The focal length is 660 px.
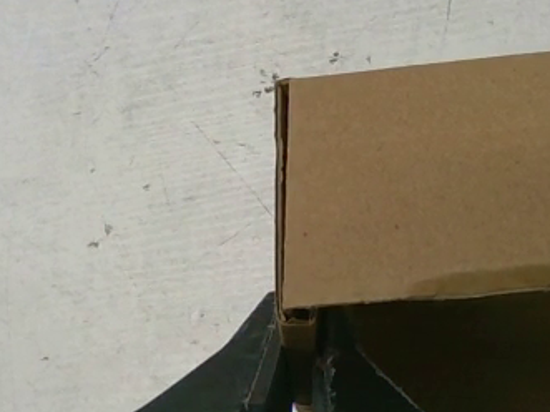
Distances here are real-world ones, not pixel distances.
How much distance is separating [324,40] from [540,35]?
76mm

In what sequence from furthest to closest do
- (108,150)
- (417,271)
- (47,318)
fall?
(108,150) > (47,318) > (417,271)

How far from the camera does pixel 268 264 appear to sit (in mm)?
209

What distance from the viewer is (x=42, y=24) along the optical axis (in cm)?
27.7

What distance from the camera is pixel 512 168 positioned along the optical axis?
4.12 inches

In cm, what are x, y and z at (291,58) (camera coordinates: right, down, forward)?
(0.6, -5.3, 24.0)

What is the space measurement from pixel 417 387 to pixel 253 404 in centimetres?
10.1

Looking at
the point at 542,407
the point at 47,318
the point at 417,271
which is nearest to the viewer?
the point at 417,271

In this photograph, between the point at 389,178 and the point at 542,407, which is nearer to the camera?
the point at 389,178

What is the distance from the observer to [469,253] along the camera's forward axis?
9.9 cm

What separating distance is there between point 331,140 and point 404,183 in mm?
16

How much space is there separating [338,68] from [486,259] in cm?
14.7

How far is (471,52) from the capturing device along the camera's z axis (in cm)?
22.4

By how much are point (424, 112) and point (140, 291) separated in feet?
0.431

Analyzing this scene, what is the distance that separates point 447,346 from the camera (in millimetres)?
173

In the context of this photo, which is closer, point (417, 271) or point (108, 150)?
point (417, 271)

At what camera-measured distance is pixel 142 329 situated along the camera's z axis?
0.690 feet

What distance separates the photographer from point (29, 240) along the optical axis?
0.772ft

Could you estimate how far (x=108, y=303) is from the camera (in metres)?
0.217

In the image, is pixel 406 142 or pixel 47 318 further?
pixel 47 318

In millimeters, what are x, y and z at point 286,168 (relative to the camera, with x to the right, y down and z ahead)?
(2, -7, 116)

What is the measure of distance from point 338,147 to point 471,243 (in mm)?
29

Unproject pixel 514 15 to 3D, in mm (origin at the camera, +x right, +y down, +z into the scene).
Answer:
(84, -67, 226)
